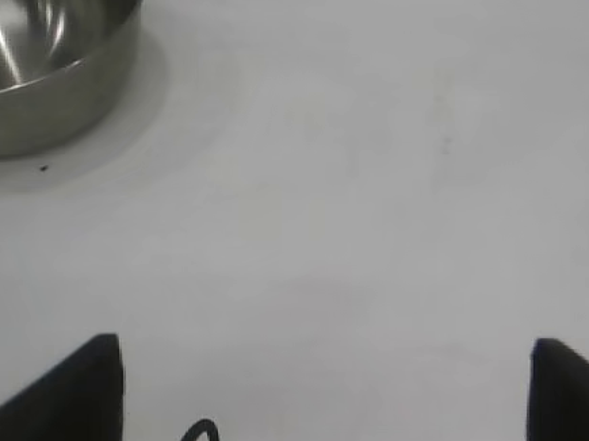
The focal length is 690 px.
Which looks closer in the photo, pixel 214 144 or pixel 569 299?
pixel 569 299

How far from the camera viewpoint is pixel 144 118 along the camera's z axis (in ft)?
1.65

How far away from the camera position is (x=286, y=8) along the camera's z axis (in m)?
0.58

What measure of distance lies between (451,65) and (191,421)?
1.082ft

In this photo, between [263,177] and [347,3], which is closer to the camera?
[263,177]

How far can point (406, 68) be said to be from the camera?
0.53 m

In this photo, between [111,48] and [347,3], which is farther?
[347,3]

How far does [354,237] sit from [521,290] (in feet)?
0.34

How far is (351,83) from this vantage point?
51.9 cm

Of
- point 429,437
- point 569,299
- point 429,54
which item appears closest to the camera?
point 429,437

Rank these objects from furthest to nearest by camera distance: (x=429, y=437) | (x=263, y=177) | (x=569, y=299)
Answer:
(x=263, y=177), (x=569, y=299), (x=429, y=437)

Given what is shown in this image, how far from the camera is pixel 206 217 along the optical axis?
1.442 ft

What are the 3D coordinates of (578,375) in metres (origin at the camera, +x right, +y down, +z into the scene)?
(0.043, 0.023, 0.104)

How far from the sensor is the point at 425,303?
39.2 centimetres

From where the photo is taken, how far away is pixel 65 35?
0.55m

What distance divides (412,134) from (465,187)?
59 mm

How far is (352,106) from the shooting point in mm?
502

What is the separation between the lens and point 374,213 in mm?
437

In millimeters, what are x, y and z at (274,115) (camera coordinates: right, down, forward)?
(-15, -76, 499)

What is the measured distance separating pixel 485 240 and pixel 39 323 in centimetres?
26.1

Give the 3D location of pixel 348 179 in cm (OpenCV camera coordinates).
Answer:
(3.6, -2.7, 45.6)

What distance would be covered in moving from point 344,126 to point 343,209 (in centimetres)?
7.8

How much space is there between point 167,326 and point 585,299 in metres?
0.24
